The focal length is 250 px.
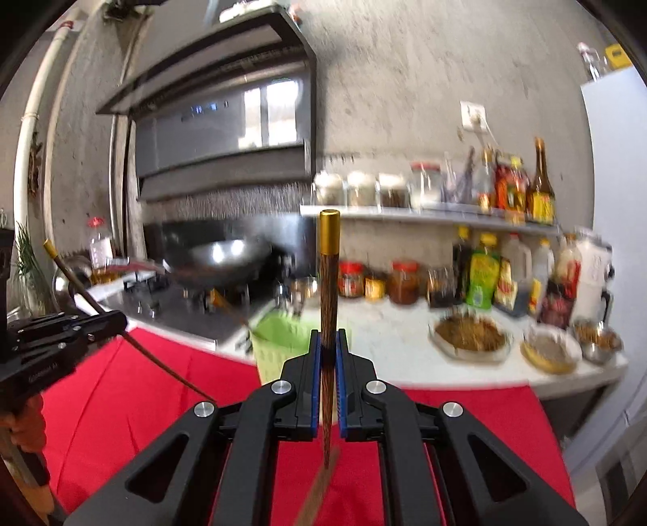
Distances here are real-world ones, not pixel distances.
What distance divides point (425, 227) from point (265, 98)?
2.217 feet

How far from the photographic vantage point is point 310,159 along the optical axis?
70.9 centimetres

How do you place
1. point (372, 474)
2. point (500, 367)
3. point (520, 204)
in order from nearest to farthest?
point (372, 474) → point (500, 367) → point (520, 204)

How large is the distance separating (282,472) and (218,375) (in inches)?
9.79

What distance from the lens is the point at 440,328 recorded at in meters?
0.55

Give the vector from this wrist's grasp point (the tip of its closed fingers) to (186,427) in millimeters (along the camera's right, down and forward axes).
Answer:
(-39, 4, -78)

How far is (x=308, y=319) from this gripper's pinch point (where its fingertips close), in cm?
55.7

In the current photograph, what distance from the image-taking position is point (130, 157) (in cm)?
92.9

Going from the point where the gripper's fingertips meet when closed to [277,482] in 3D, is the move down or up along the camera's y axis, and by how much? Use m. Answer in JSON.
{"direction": "down", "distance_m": 0.228}

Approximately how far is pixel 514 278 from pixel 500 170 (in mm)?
328

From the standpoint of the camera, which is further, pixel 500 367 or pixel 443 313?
pixel 443 313

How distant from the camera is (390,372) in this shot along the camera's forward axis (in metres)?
0.46

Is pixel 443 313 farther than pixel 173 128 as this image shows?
No

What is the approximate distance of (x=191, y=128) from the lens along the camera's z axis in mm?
740

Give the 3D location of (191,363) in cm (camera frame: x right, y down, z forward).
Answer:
(-29.3, 18.7, 46.0)

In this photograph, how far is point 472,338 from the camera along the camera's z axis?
1.631 ft

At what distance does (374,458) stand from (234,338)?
43.0 centimetres

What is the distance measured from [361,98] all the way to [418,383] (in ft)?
2.65

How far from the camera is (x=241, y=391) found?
0.40 m

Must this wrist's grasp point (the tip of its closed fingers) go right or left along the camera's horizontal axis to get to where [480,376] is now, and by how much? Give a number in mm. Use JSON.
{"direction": "right", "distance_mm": 313}

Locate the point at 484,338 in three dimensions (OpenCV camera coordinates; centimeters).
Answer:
(36.9, 14.4, 48.6)

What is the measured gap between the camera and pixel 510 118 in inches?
20.71

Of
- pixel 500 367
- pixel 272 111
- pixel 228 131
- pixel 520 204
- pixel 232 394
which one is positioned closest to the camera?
pixel 232 394

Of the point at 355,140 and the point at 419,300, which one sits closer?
the point at 355,140

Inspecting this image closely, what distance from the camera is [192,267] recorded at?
0.78m

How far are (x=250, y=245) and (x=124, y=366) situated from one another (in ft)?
1.90

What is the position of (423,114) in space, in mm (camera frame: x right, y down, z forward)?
(304, -507, 615)
